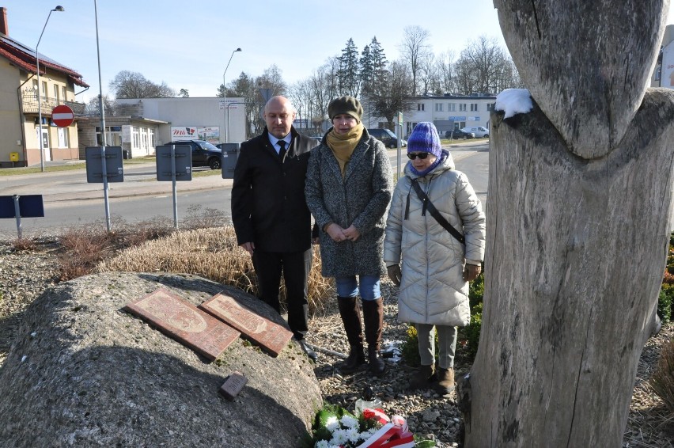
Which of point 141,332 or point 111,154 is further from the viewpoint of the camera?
point 111,154

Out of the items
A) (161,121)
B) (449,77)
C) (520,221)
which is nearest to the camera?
(520,221)

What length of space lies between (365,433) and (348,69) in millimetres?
72814

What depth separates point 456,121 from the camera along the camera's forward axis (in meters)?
71.8

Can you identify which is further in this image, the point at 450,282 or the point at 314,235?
the point at 314,235

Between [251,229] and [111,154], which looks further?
[111,154]

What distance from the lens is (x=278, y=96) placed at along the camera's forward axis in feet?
13.2

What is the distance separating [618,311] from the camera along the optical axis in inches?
81.5

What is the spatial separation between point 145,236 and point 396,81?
185 ft

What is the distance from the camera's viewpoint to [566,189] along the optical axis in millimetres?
2031

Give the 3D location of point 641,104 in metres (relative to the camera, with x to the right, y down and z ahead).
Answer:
(1.05, -0.41, 2.02)

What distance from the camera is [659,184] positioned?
201cm

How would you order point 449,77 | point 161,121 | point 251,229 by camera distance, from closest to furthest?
point 251,229
point 161,121
point 449,77

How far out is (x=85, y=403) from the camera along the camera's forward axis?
2.32 metres

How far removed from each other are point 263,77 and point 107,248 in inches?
2394

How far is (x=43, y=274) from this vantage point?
6.53 meters

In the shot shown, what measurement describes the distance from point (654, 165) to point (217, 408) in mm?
2023

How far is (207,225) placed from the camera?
8.10m

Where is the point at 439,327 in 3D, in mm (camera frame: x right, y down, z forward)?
(643, 648, 3650)

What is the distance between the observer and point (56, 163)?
35.4 metres

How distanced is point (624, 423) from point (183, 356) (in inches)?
77.6

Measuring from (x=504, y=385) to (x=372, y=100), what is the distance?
58675 mm

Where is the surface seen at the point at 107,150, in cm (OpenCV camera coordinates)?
(-363, -116, 922)
